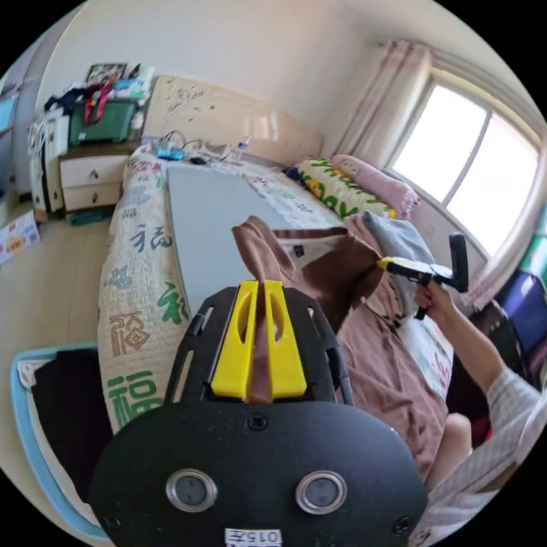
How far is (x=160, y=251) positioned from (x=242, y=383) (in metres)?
0.43

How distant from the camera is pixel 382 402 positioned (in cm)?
27.9

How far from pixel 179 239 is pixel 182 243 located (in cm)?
1.6

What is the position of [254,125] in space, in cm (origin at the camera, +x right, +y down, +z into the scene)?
(-16.9, -151.8, 151.2)

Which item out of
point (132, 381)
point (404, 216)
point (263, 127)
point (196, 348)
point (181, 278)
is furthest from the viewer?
point (263, 127)

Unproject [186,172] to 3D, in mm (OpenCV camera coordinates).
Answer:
(-447, -536, 809)

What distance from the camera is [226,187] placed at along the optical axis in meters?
0.83

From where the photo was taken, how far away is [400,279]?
509 mm

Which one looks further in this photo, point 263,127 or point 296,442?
point 263,127

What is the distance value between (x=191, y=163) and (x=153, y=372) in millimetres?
1208

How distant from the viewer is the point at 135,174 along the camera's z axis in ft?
2.09

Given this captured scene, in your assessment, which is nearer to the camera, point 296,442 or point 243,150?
point 296,442

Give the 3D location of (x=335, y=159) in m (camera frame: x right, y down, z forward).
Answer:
(0.614, -1.106, 1.531)

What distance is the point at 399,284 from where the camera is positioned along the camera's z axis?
51.1cm

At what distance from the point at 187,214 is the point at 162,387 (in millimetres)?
491

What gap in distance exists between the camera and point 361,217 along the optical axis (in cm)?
61.5

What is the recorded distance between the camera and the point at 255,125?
1.52m

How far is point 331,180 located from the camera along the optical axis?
137.7 centimetres

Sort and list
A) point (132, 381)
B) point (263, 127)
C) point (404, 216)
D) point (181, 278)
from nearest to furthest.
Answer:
point (132, 381) → point (181, 278) → point (404, 216) → point (263, 127)

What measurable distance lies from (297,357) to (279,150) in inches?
90.61

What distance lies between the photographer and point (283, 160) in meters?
1.95

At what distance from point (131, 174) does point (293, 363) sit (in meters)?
1.06

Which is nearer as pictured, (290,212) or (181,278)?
(181,278)
